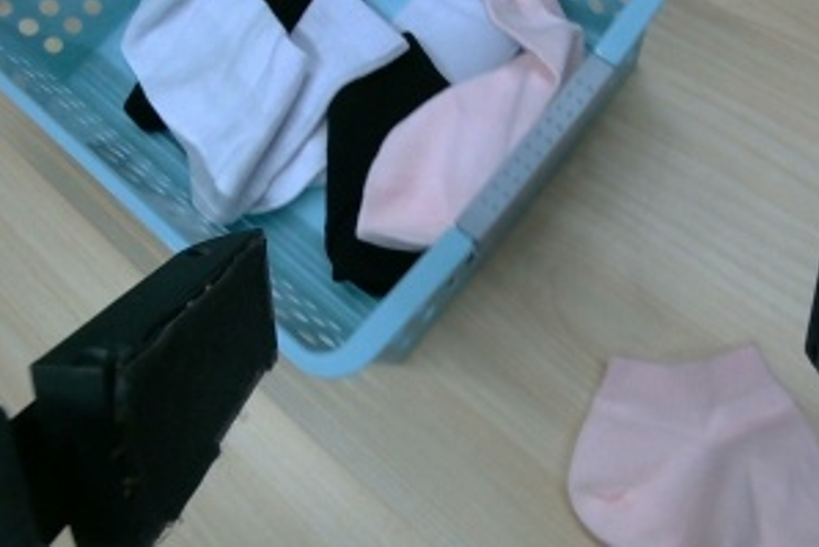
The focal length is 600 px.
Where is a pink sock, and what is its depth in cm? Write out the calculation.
Position in the image: (696, 465)
Opposite edges: (578, 446), (817, 446)
Apparent size = 817 - 578 = 239 px
Physical size ≈ 9.4 cm
Depth = focal length * physical size / apparent size = 600 * 9.4 / 239 = 23.6 cm
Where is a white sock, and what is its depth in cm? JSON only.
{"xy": [215, 59], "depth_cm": 31.3}
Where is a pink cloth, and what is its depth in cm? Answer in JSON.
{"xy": [446, 147], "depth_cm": 26.6}
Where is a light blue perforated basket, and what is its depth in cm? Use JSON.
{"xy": [28, 1], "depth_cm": 30.9}
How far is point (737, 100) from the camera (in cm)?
28.6
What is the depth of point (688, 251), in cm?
26.6
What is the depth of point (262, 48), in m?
0.297
